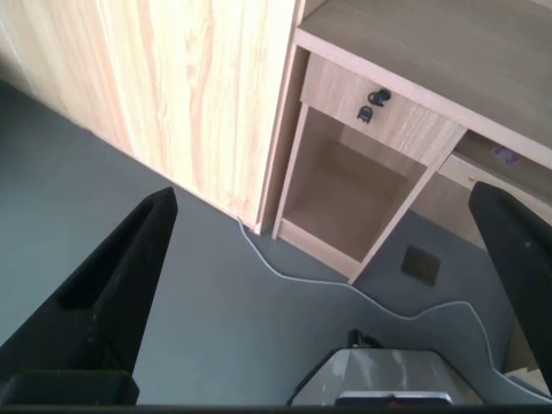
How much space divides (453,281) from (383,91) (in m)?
0.822

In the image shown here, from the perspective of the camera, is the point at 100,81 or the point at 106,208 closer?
the point at 100,81

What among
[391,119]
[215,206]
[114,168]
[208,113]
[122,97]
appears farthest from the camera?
[114,168]

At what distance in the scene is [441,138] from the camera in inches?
24.99

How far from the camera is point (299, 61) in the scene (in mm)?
694

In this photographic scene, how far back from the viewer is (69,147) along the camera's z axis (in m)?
1.302

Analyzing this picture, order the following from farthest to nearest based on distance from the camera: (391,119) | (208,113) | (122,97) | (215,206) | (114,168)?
1. (114,168)
2. (215,206)
3. (122,97)
4. (208,113)
5. (391,119)

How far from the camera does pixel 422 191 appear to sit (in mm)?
1253

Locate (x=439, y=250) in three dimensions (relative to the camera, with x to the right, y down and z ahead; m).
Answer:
(0.554, 0.147, 1.260)

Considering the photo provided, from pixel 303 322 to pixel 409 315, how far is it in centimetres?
32.9

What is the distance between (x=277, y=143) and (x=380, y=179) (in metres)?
0.511

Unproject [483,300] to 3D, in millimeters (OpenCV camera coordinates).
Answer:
(658, 298, 1170)

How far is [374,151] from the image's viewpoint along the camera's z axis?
122.0 centimetres

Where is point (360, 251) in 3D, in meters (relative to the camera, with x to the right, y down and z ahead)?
(0.239, 0.127, 1.064)

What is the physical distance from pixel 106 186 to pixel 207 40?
27.65 inches

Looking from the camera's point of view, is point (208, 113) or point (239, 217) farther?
point (239, 217)

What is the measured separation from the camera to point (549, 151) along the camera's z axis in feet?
1.785

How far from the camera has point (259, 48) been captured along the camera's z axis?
0.683 metres

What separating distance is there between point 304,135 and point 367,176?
46.7cm

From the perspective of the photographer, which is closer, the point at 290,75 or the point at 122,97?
the point at 290,75

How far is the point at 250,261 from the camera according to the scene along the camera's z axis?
114.8 centimetres

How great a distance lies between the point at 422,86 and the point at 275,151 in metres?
0.373

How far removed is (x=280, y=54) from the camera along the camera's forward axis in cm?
67.1
